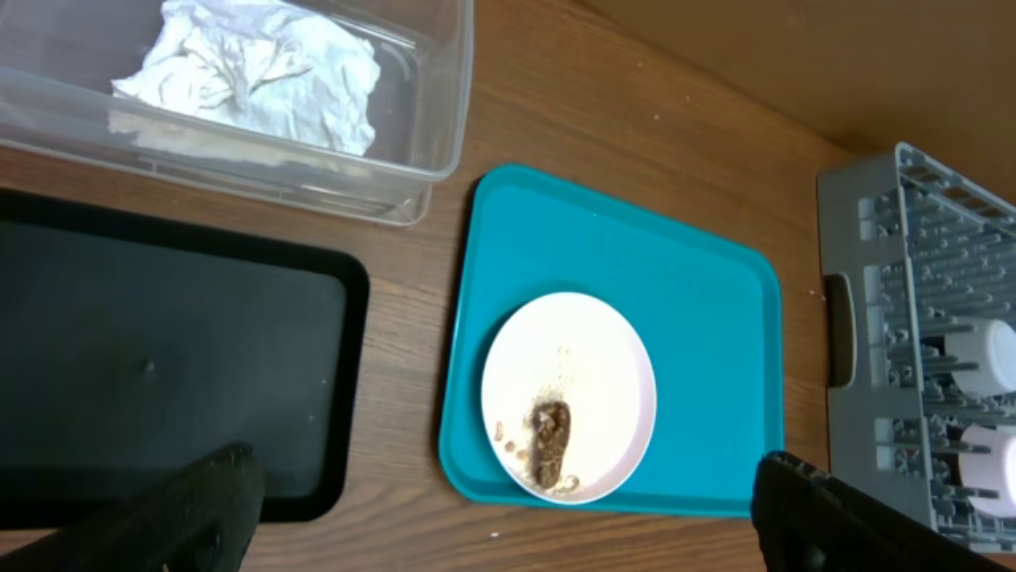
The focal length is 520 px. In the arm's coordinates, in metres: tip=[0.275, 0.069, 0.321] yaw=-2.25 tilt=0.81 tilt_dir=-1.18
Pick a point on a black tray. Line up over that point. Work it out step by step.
Black tray: at (181, 326)
Spot straight below the gripper: (309, 421)
Error right in the image ~ -0.090 m
Error up in the image ~ 0.064 m
Image right, in the arm's axes = (cos(yaw), sin(yaw)) = (cos(-2.25), sin(-2.25)) = (-0.628, -0.778)
Image up, in the arm's axes = (-sin(yaw), cos(yaw)) = (0.778, -0.628)
Move = error right * image right + error up * image up = -0.090 * (-0.628, -0.778) + 0.064 * (0.778, -0.628) = (0.106, 0.030) m
Target = tip + move = (0.275, 0.069) + (0.106, 0.030) = (0.381, 0.099) m
Length of the move = sqrt(0.106**2 + 0.030**2) = 0.110 m
Lined up before moving (within 0.02 m)? 0.110 >= 0.02, so no
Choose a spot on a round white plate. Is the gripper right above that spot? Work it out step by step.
Round white plate: at (565, 343)
Spot straight below the gripper: (309, 421)
Error right in the image ~ 0.219 m
Error up in the image ~ 0.071 m
Image right, in the arm's axes = (cos(yaw), sin(yaw)) = (cos(-2.25), sin(-2.25)) = (-0.628, -0.778)
Image up, in the arm's axes = (-sin(yaw), cos(yaw)) = (0.778, -0.628)
Move = error right * image right + error up * image up = 0.219 * (-0.628, -0.778) + 0.071 * (0.778, -0.628) = (-0.082, -0.215) m
Target = tip + move = (0.275, 0.069) + (-0.082, -0.215) = (0.193, -0.146) m
Length of the move = sqrt((-0.082)**2 + (-0.215)**2) = 0.230 m
Lined up (within 0.02 m)? 0.230 >= 0.02, so no
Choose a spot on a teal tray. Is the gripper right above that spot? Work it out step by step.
Teal tray: at (562, 239)
Spot straight below the gripper: (309, 421)
Error right in the image ~ 0.221 m
Error up in the image ~ 0.176 m
Image right, in the arm's axes = (cos(yaw), sin(yaw)) = (cos(-2.25), sin(-2.25)) = (-0.628, -0.778)
Image up, in the arm's axes = (-sin(yaw), cos(yaw)) = (0.778, -0.628)
Move = error right * image right + error up * image up = 0.221 * (-0.628, -0.778) + 0.176 * (0.778, -0.628) = (-0.002, -0.282) m
Target = tip + move = (0.275, 0.069) + (-0.002, -0.282) = (0.273, -0.213) m
Length of the move = sqrt((-0.002)**2 + (-0.282)**2) = 0.282 m
Lined up (within 0.02 m)? 0.282 >= 0.02, so no
